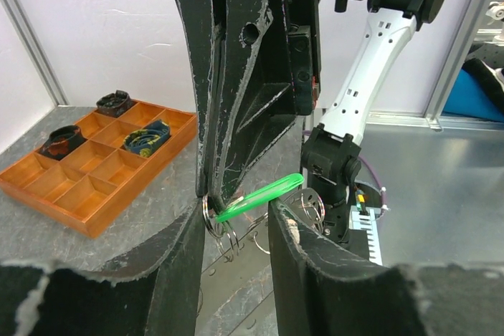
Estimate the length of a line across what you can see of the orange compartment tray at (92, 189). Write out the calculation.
Real size ≈ 36.1 cm
Edges: (38, 211), (186, 112)
Apparent size = √((186 - 38)² + (211 - 112)²) = 178 px
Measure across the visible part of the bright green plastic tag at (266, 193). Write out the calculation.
Real size ≈ 4.6 cm
Edges: (215, 219), (302, 176)
Apparent size = √((302 - 215)² + (219 - 176)²) = 97 px
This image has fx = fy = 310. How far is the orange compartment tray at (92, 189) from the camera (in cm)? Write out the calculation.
Depth = focal length × real size / apparent size = 310 × 36.1 / 178 = 62.9 cm
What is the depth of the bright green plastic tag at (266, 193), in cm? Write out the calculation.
Depth = focal length × real size / apparent size = 310 × 4.6 / 97 = 14.7 cm
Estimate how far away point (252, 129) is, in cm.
16.8
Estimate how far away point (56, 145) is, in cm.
61.7
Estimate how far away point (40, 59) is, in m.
0.83
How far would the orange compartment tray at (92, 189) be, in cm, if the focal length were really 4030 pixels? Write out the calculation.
Depth = focal length × real size / apparent size = 4030 × 36.1 / 178 = 817.3 cm
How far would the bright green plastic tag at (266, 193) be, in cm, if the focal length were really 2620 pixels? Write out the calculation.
Depth = focal length × real size / apparent size = 2620 × 4.6 / 97 = 124.2 cm
